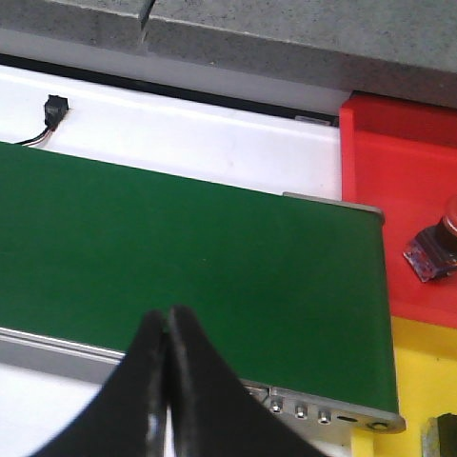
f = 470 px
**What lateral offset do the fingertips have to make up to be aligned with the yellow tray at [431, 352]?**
20.2 cm right.

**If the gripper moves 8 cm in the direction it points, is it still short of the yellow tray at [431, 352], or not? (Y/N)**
Y.

